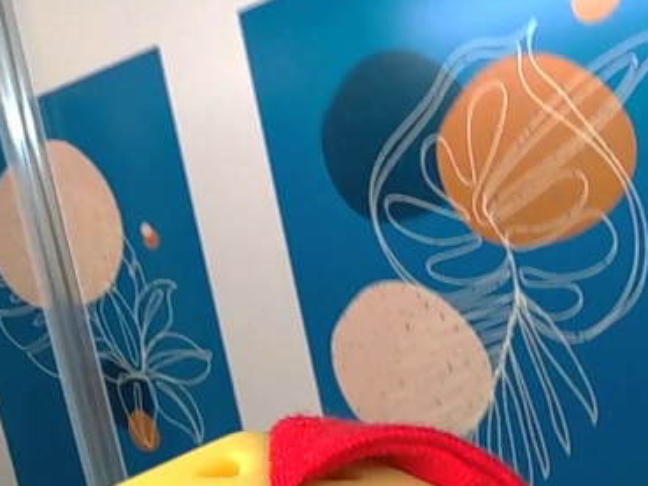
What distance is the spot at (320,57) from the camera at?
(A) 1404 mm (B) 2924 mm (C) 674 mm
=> (C) 674 mm
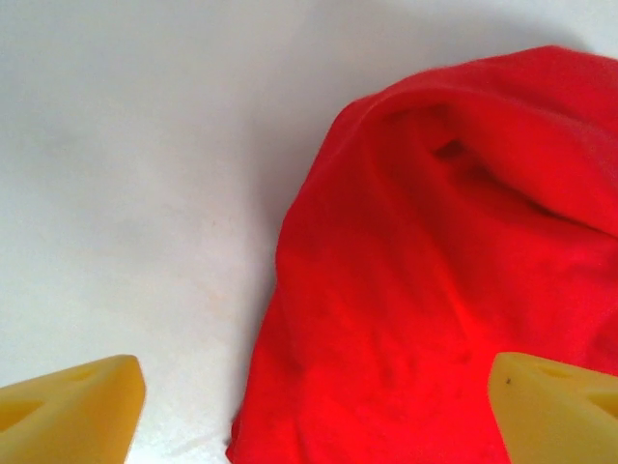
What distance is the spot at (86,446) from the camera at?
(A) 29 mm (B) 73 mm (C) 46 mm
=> (B) 73 mm
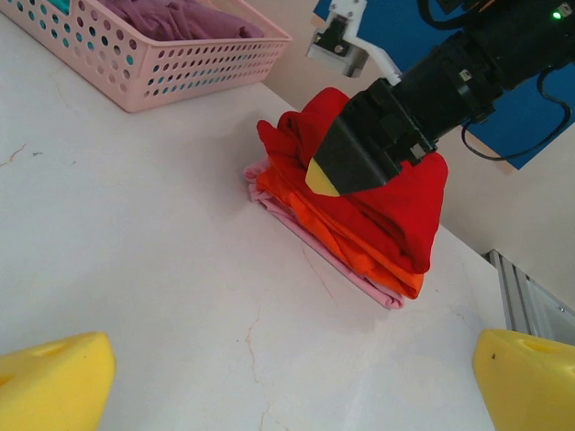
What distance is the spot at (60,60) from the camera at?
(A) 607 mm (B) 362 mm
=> (B) 362 mm
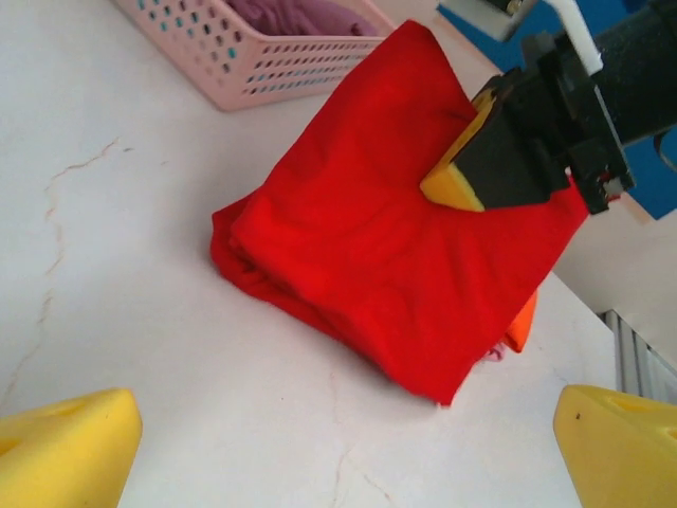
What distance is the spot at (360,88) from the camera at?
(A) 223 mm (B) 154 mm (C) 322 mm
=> (A) 223 mm
